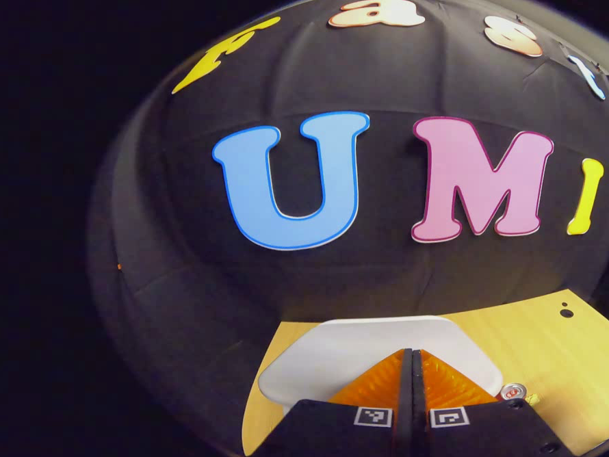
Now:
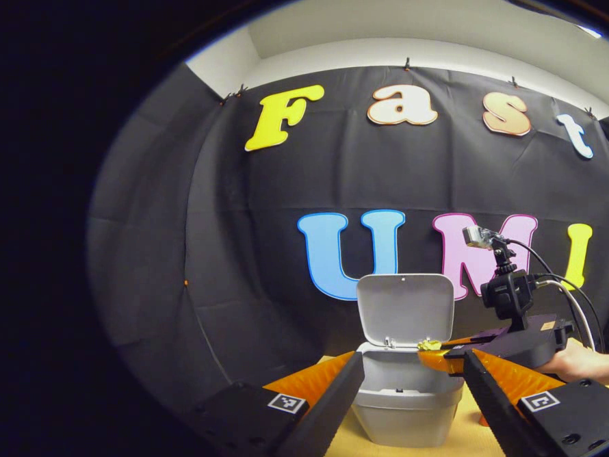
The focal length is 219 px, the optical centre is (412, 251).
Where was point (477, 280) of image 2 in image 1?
[475, 211]
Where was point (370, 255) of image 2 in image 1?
[316, 179]
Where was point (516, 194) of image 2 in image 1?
[527, 109]
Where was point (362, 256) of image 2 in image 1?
[304, 182]
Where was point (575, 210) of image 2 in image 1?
[589, 144]
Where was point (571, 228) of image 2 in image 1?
[585, 161]
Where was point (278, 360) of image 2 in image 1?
[234, 335]
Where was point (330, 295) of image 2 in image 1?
[264, 246]
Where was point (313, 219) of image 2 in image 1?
[232, 140]
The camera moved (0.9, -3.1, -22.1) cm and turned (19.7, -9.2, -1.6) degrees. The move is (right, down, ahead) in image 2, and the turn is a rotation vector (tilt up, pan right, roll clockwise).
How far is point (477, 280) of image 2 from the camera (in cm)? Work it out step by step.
Same point in image 1: (475, 211)
Lens distortion: too large to triangulate
Estimated depth ~ 68.4 cm
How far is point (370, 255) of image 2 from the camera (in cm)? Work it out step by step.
Same point in image 1: (316, 179)
Lens distortion: too large to triangulate
Estimated depth ~ 65.4 cm
